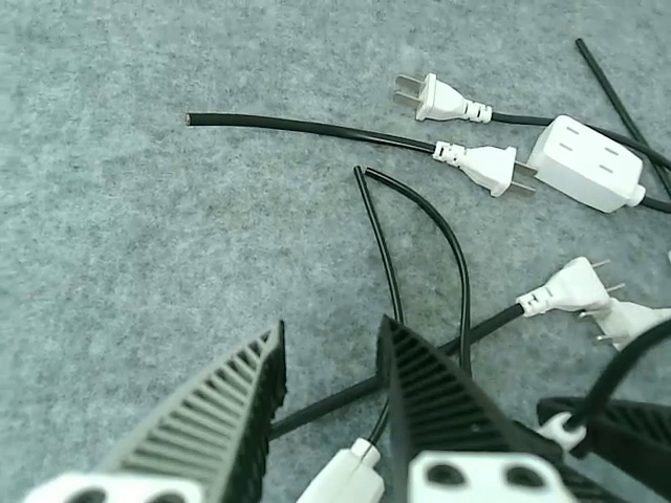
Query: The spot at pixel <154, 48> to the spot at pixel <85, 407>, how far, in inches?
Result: It's about 6.9in.
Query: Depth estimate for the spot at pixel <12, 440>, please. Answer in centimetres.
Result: Maybe 16.8cm.
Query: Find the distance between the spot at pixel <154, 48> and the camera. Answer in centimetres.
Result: Estimated at 24.5cm.
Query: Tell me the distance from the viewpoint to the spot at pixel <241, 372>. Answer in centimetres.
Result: 10.3cm, roughly.
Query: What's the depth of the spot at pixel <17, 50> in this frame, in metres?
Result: I'd estimate 0.233m.
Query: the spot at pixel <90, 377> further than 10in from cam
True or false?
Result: False
